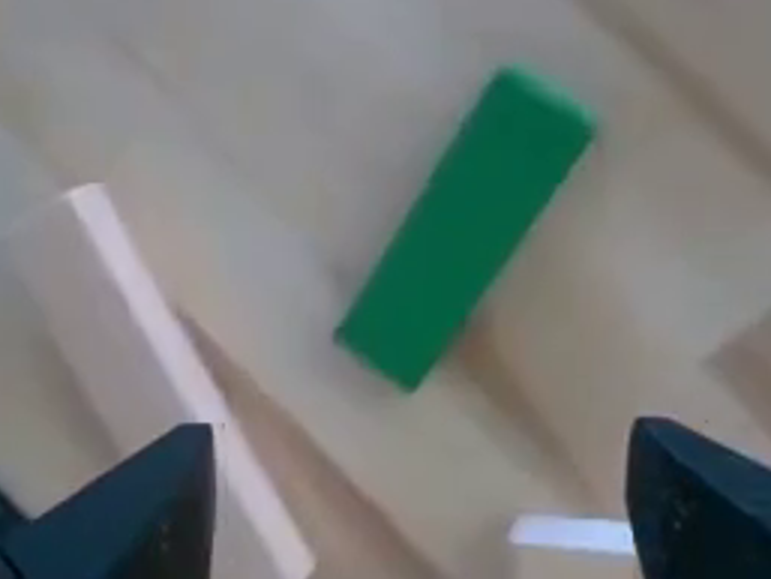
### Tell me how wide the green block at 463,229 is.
2.4cm.

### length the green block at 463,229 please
7.6cm.

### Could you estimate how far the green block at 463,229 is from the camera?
21.6cm.

